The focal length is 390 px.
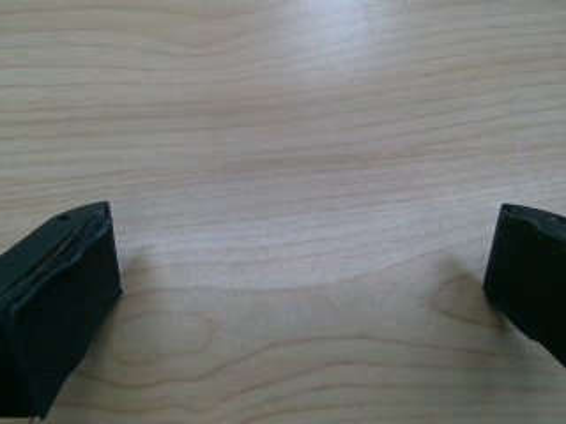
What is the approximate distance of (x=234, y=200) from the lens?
107mm

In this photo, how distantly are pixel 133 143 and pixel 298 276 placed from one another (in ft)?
0.207

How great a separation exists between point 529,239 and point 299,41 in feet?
0.316

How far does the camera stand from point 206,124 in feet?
0.386

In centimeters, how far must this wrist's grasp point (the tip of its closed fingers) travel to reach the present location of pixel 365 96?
4.7

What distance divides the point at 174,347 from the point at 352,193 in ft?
0.204

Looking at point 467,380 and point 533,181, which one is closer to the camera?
point 467,380

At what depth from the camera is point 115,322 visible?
0.302 ft

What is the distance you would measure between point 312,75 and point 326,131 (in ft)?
0.075

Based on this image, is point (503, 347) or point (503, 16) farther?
point (503, 16)

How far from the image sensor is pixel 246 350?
0.297ft

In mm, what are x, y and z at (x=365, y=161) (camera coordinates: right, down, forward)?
(24, -15, 114)

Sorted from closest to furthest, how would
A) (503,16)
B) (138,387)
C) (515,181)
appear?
(138,387)
(515,181)
(503,16)

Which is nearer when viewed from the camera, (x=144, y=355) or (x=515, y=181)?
(x=144, y=355)

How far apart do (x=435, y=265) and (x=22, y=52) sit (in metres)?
0.150

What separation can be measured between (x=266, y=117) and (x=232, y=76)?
0.066 feet

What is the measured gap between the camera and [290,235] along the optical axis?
0.339 ft

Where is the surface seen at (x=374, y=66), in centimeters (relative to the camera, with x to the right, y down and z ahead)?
(3.0, -4.9, 13.0)

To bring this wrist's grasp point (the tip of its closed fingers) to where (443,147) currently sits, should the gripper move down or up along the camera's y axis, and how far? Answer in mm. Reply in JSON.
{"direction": "up", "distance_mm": 21}

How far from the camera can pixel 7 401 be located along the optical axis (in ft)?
0.191

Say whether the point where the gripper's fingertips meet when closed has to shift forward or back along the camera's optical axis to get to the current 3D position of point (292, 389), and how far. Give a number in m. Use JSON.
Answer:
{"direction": "back", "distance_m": 0.024}

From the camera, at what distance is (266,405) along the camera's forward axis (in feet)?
0.282

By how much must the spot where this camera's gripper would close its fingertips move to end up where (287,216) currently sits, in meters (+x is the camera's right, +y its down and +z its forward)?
(-0.003, -0.001, -0.006)

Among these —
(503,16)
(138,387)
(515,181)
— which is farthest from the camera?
(503,16)

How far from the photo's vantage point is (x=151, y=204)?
0.347ft

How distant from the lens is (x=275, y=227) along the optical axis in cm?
10.4

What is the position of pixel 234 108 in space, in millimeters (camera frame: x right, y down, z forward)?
(-15, -33, 121)
